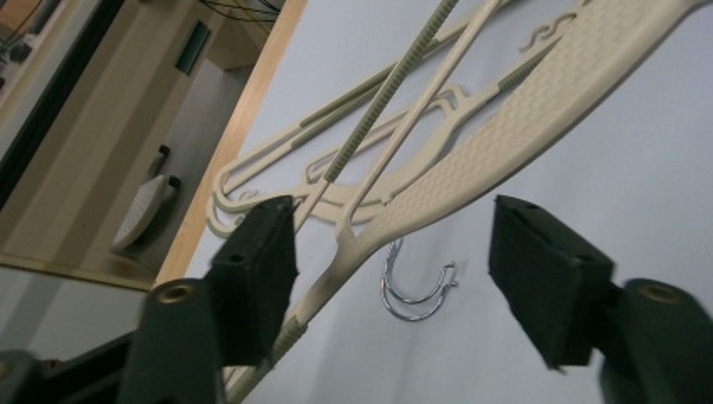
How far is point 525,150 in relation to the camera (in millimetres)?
67

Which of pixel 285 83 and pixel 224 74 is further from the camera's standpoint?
pixel 224 74

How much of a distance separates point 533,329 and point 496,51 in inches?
9.70

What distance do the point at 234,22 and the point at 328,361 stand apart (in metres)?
1.64

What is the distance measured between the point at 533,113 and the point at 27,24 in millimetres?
1621

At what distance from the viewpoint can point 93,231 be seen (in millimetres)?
1210

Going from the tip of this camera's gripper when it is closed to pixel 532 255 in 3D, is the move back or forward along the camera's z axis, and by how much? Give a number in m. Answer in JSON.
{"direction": "back", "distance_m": 0.030}

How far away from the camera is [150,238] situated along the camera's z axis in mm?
1736

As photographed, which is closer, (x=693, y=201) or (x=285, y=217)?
(x=285, y=217)

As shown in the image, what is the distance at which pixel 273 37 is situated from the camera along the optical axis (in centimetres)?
53.8

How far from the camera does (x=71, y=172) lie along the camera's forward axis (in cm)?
114.2

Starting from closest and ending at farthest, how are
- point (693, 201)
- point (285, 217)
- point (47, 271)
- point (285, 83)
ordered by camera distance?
point (285, 217) < point (693, 201) < point (285, 83) < point (47, 271)

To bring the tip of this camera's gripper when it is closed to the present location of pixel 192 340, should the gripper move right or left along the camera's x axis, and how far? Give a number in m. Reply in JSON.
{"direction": "left", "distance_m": 0.037}

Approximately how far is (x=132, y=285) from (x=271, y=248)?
1.46 metres

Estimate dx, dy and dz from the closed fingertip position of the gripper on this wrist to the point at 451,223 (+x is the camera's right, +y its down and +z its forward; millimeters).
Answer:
(53, 8, 129)

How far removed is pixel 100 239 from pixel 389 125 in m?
1.30

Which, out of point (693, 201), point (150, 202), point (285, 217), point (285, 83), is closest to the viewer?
point (285, 217)

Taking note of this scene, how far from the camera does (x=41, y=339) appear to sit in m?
1.09

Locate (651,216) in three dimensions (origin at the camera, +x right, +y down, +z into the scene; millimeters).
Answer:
(148, 8, 180)

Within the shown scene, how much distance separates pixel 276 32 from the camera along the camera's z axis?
1.753ft

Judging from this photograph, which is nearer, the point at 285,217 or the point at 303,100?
the point at 285,217

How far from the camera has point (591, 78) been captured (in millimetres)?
61

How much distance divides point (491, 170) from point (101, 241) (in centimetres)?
147.0

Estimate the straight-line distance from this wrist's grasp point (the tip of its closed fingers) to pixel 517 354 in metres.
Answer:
0.13

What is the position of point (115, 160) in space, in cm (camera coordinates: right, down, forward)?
(-82.0, -13.6, 123.3)

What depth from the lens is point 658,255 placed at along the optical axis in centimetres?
17.3

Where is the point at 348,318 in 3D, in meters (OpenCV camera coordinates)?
(-0.005, 0.084, 0.258)
